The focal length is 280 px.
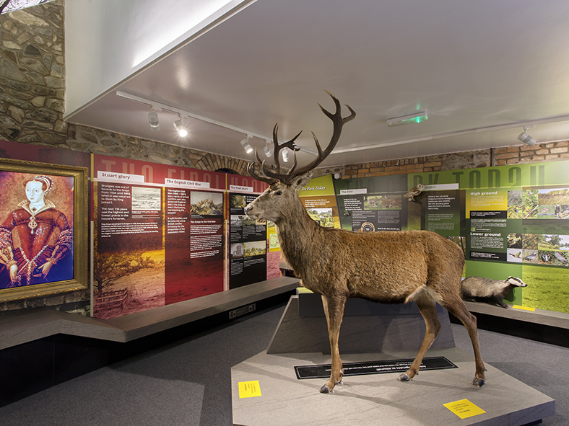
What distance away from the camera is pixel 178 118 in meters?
3.06

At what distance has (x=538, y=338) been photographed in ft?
11.7

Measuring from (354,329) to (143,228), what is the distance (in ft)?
9.45

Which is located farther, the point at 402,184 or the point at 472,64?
the point at 402,184

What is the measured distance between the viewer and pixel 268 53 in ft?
6.06

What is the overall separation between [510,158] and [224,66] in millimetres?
4295

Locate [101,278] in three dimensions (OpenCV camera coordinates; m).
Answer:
(-2.14, 0.77, 3.35)

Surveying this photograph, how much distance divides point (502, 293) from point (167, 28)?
4.92 meters

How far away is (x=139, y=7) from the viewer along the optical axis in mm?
2124

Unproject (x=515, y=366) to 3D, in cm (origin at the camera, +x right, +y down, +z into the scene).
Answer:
(249, 165, 294)

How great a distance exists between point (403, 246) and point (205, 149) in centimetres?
354

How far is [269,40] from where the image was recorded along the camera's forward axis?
1.70m

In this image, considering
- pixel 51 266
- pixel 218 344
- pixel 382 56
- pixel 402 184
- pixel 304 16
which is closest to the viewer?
pixel 304 16

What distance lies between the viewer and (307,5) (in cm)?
141

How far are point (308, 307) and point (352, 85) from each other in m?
2.00

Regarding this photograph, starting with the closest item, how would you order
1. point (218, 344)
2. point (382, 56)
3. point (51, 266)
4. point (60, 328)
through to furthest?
point (382, 56) < point (60, 328) < point (51, 266) < point (218, 344)

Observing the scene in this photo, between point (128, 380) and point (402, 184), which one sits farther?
point (402, 184)

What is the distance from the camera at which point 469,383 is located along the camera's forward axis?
2116 mm

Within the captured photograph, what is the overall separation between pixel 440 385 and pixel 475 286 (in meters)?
2.54

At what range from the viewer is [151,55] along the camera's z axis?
1.94 meters

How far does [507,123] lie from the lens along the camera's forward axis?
3.14 metres

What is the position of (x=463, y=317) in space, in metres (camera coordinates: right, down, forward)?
(1.34, 0.78, 2.05)

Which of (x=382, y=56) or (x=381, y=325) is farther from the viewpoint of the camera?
(x=381, y=325)
